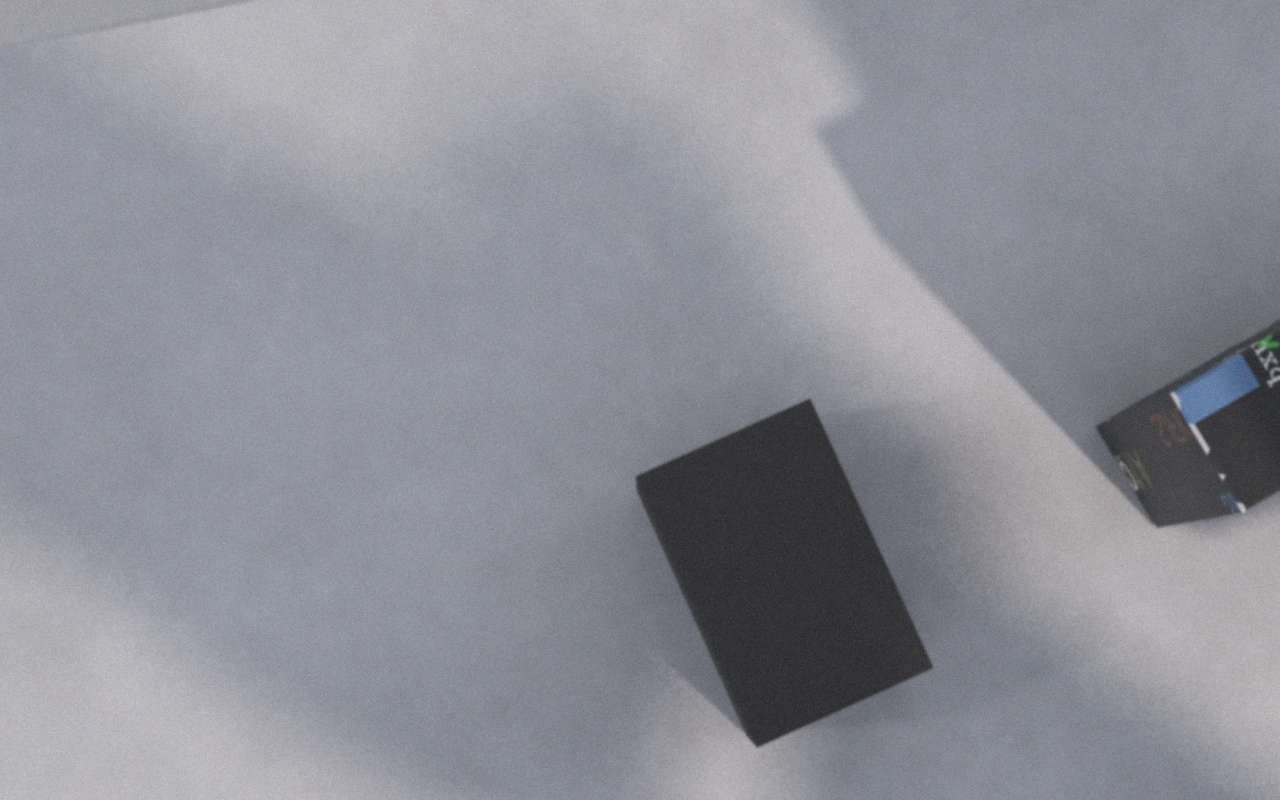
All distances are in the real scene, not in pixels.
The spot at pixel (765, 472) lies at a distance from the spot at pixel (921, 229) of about 9.0 centimetres.
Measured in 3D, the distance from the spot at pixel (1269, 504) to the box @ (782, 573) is 13.0 centimetres.
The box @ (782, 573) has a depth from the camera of 45.4 centimetres.
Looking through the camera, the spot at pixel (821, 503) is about 45.5 centimetres away.
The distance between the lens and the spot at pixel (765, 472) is 45.6 centimetres.
